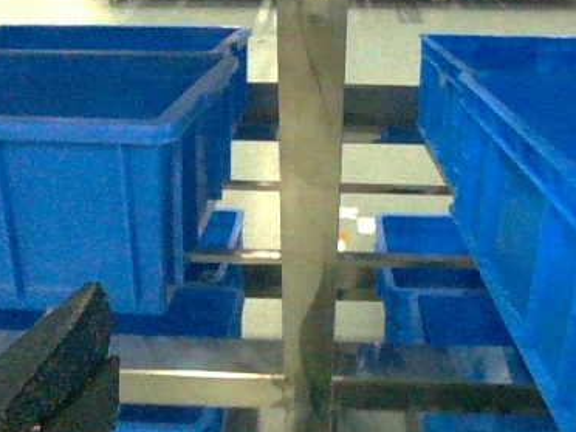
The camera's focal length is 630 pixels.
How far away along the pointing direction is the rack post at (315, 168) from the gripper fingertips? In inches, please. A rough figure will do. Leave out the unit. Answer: 10
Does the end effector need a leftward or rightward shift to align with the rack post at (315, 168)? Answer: left
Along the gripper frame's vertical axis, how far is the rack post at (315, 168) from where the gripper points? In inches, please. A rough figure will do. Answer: down by 5
